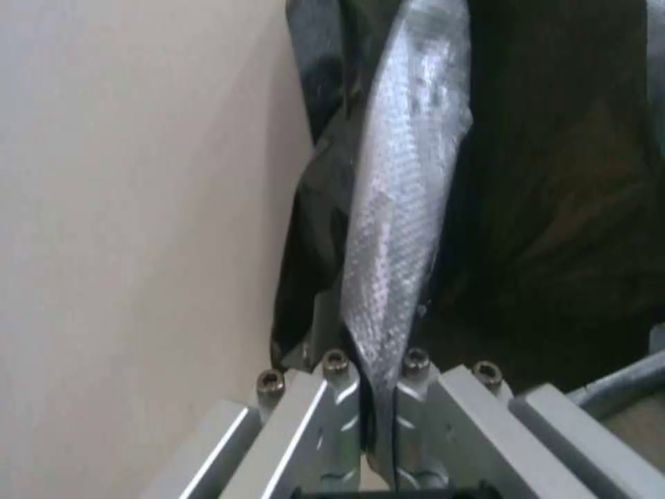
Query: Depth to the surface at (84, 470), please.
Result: 36.5 cm
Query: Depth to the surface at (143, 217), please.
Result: 29.0 cm
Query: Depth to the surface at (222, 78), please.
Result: 27.1 cm
